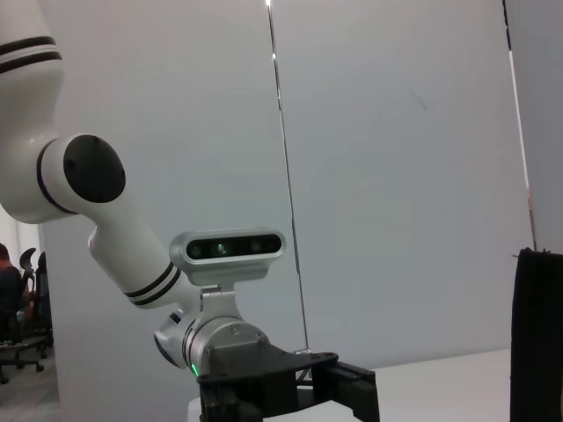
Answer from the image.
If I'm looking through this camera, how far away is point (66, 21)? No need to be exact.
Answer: It's 84 cm away.
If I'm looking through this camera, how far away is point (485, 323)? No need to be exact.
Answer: It's 92 cm away.
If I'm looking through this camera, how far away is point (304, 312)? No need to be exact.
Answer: It's 88 cm away.
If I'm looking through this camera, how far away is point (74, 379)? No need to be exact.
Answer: It's 84 cm away.
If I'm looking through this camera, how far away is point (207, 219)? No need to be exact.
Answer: It's 86 cm away.
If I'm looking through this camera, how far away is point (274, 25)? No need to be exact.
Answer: It's 88 cm away.
